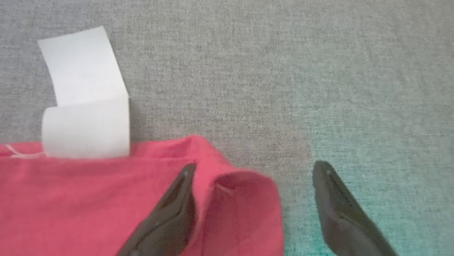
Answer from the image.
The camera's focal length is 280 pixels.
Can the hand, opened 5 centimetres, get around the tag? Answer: Yes.
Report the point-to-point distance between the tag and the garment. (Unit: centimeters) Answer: About 4.3 centimetres.
